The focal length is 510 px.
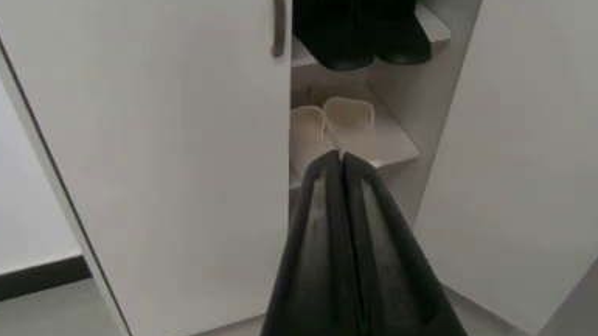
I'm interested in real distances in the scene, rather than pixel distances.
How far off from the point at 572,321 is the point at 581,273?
1.184 ft

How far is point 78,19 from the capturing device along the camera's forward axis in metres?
0.376

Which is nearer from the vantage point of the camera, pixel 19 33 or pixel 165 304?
pixel 19 33

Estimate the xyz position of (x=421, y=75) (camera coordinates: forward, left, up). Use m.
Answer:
(0.698, -0.165, 0.124)

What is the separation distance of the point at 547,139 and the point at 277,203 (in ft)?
1.008

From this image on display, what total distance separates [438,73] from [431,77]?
0.022 meters

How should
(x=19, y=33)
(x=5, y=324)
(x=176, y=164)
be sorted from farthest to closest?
1. (x=5, y=324)
2. (x=176, y=164)
3. (x=19, y=33)

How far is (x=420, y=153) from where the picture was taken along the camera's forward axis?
74.9 cm

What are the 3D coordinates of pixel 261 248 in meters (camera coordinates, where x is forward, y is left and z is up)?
(0.649, 0.048, -0.102)

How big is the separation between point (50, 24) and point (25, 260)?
2.081 feet

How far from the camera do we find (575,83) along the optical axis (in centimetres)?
50.8

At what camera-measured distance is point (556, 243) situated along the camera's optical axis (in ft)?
2.050

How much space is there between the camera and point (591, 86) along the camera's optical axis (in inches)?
19.74

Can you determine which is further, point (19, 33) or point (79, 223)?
point (79, 223)

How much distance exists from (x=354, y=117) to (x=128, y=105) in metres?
0.404

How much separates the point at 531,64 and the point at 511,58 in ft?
0.070

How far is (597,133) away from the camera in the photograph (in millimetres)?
521

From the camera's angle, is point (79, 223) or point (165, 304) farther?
point (165, 304)

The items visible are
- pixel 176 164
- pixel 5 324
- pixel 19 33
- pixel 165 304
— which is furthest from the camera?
pixel 5 324

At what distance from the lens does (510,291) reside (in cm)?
72.0

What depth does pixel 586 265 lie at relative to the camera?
2.015 ft

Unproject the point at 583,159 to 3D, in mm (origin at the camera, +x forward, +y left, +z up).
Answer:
(545, -303, 9)

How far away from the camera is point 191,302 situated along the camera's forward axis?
671mm
